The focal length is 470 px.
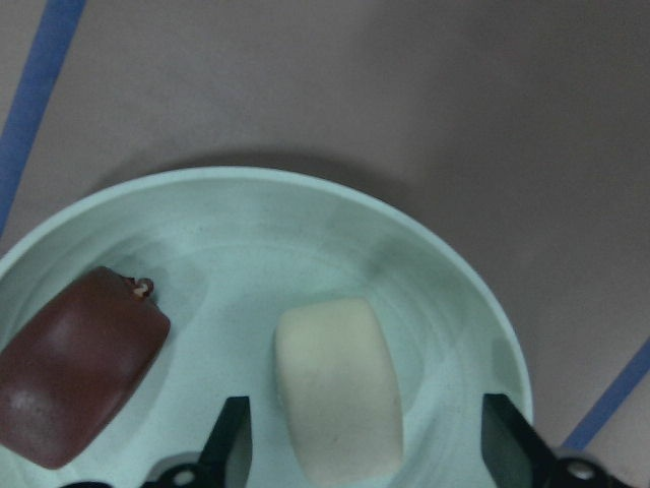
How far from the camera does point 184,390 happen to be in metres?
0.181

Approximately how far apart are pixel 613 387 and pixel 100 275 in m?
0.199

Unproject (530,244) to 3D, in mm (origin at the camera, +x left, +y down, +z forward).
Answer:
(-73, 0, 171)

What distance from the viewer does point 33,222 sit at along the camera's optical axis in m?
0.164

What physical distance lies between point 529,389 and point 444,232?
6.1 centimetres

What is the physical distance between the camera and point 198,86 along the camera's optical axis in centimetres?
15.2

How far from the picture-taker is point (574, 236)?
171 mm

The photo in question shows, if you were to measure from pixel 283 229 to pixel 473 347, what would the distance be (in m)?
0.079

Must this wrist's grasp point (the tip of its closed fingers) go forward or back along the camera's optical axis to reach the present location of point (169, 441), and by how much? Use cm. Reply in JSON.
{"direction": "forward", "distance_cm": 2.8}

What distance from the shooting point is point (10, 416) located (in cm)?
13.8

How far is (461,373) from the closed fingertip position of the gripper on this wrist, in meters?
0.042

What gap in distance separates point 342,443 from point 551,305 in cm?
9.5

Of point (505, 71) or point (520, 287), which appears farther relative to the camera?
point (520, 287)

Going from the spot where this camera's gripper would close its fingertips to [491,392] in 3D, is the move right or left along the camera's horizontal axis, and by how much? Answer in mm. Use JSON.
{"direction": "right", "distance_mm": 47}

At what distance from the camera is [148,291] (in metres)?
0.158

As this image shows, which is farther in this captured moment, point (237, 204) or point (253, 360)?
point (253, 360)

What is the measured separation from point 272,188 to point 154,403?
0.102 metres

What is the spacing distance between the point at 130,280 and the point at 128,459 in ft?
0.273

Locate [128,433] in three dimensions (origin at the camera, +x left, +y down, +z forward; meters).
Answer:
(0.080, 0.076, 0.186)

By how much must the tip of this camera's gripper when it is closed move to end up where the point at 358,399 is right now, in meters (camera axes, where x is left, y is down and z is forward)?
(0.003, -0.010, -0.013)

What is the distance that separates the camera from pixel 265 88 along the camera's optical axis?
152 millimetres

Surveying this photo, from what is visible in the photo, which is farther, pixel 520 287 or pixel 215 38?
pixel 520 287

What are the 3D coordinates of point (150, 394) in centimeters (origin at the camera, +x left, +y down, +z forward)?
(6.9, 5.9, 18.1)

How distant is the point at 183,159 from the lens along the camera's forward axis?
0.519 feet

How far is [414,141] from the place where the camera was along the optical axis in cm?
15.9
